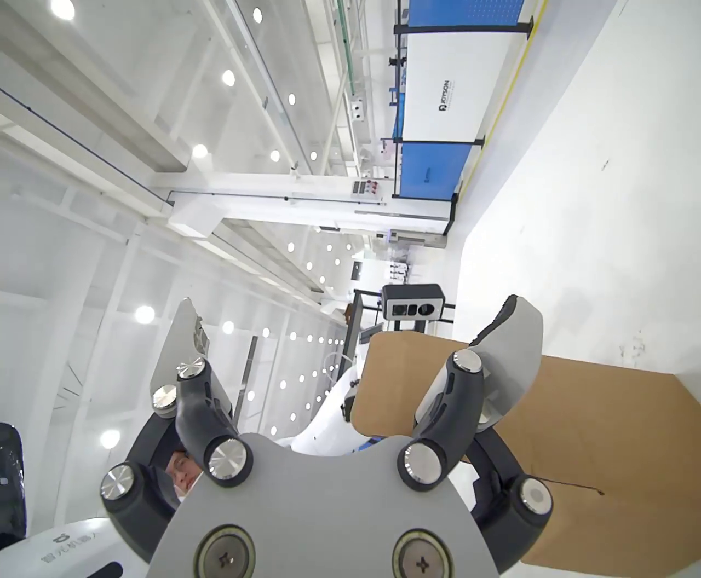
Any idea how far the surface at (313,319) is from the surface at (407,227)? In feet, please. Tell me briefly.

Looks like 11.7 ft.

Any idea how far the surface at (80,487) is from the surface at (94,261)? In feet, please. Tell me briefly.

Looks like 9.2 ft.

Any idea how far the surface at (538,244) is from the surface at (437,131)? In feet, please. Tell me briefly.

Looks like 9.3 ft.

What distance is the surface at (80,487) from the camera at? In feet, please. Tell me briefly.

It's 9.4 ft away.

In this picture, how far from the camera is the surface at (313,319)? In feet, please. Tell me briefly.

21.0 ft.

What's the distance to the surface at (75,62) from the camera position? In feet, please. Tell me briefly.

6.8 ft.

